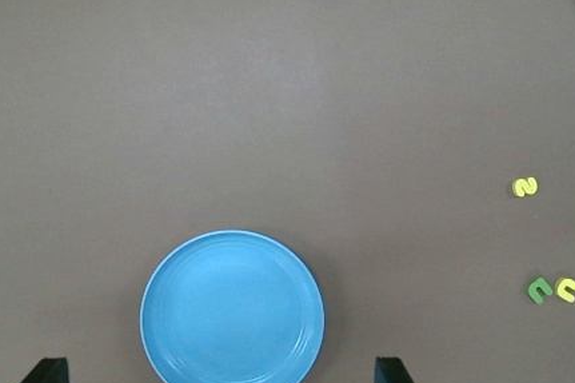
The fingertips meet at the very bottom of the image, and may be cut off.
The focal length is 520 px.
Question: Forward gap along the gripper's axis between gripper tips and the blue plate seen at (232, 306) (inches)?
Answer: 15.7 inches

